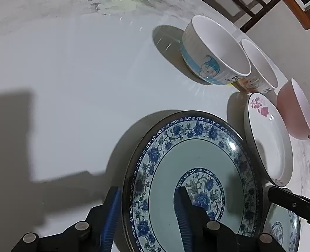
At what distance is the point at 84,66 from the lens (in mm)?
182

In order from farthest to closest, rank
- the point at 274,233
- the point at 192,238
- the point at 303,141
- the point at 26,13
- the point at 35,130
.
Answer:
1. the point at 303,141
2. the point at 274,233
3. the point at 26,13
4. the point at 35,130
5. the point at 192,238

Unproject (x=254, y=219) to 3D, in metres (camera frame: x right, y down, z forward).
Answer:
(0.135, 0.120, 0.189)

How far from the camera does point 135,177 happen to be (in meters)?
0.142

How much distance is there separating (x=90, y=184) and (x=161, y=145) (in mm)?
74

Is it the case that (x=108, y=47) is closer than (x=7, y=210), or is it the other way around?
(x=7, y=210)

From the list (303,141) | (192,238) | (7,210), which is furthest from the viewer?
(303,141)

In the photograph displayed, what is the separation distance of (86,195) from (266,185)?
28.1 centimetres

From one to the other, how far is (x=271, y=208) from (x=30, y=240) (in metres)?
0.312

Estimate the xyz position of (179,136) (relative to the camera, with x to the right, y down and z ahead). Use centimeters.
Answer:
(2.6, 1.1, 18.7)

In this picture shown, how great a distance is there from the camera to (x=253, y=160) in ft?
0.723

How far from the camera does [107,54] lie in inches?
7.96

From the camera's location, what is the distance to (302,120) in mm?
277

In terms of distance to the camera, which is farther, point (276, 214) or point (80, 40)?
point (276, 214)

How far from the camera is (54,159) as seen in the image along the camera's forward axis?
13.3cm

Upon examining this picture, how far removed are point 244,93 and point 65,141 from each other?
1.062 feet

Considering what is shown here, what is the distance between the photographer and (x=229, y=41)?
26.6cm

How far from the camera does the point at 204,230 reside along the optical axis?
0.071 m

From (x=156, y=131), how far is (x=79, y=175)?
79mm

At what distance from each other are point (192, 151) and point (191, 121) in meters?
0.033

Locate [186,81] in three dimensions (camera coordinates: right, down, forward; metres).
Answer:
(0.044, -0.064, 0.247)

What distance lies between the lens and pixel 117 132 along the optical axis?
0.170 metres

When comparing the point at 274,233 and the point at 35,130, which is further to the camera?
the point at 274,233
